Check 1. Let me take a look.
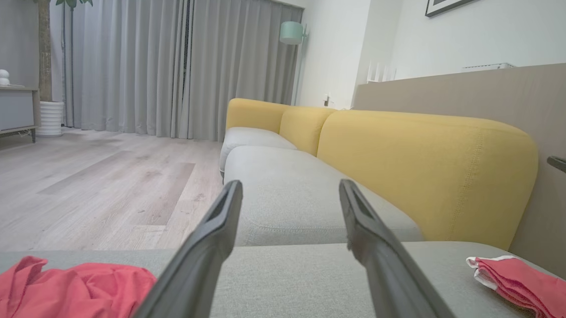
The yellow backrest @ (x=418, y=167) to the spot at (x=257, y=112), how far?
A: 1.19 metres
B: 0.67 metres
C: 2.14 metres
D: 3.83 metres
C
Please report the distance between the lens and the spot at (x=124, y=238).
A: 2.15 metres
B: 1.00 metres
B
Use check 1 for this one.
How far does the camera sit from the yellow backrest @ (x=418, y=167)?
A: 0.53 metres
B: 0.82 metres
B
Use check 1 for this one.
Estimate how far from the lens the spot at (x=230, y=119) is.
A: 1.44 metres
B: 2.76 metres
B
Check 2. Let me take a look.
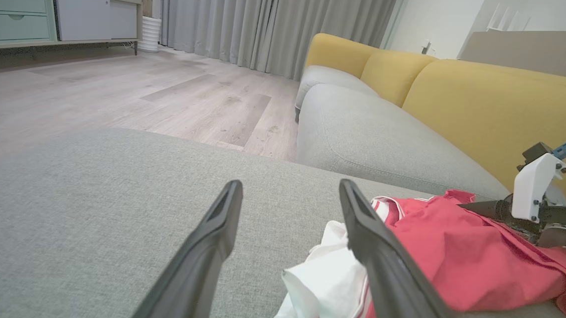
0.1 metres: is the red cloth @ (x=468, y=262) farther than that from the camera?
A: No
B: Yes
B
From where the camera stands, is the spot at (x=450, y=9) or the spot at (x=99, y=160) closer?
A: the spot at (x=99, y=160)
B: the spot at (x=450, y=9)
A
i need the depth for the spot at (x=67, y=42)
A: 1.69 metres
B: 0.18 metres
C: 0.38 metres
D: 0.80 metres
A
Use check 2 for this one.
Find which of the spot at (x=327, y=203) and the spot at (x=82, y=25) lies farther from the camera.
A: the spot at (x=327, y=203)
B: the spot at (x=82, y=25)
B
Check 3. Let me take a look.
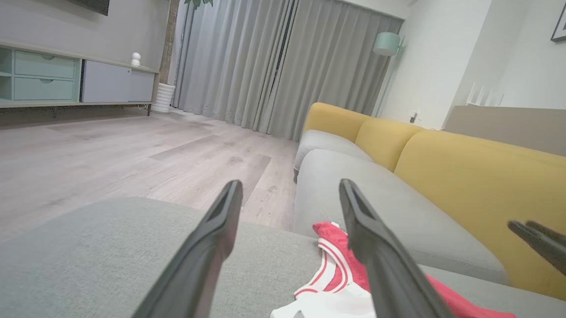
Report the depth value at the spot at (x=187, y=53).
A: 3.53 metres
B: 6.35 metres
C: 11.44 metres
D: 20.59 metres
A
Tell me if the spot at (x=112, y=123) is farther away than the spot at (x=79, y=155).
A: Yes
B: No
A
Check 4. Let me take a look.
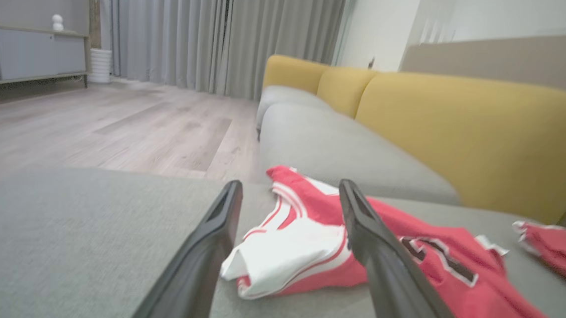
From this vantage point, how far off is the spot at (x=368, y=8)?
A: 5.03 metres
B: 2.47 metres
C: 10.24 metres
B
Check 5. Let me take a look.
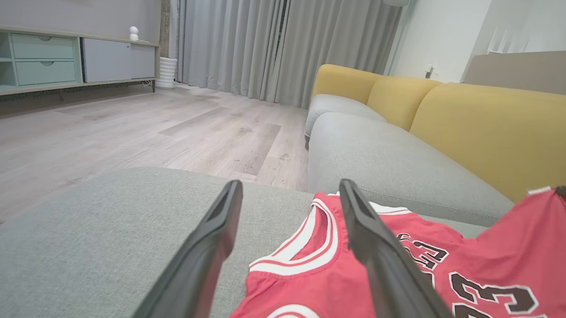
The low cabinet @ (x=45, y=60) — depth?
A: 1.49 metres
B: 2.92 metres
A
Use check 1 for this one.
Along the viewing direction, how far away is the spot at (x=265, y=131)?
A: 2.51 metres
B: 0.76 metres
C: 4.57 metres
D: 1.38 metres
A
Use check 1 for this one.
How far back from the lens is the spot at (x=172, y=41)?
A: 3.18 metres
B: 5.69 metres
A
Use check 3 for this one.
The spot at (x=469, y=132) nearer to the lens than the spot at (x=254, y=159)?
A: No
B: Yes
B
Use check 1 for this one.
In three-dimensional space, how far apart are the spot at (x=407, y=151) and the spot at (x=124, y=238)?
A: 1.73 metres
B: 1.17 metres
B
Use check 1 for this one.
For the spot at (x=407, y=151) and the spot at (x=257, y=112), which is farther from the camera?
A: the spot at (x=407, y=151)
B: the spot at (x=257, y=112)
B
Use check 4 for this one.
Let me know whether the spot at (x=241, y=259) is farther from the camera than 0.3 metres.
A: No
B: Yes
A
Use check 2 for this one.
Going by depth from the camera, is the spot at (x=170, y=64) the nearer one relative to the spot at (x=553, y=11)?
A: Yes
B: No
B
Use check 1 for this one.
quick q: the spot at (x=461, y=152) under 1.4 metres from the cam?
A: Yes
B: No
A
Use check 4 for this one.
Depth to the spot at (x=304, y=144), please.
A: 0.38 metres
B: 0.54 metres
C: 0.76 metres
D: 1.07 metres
C
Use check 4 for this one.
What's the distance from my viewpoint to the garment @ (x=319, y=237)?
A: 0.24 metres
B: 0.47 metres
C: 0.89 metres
A
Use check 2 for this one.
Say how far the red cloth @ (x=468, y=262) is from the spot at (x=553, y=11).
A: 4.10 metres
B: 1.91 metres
B
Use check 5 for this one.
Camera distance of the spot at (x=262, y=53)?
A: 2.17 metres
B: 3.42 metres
B
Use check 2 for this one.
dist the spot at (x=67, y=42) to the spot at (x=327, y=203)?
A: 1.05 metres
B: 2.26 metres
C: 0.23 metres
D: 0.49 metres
B
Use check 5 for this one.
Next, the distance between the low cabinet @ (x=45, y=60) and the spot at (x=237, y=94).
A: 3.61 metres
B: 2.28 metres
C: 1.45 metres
B
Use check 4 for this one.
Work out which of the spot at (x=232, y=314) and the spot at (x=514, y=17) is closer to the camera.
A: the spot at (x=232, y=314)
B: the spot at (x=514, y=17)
A
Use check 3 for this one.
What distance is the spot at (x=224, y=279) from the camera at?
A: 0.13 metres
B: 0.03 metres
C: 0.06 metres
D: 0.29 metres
D
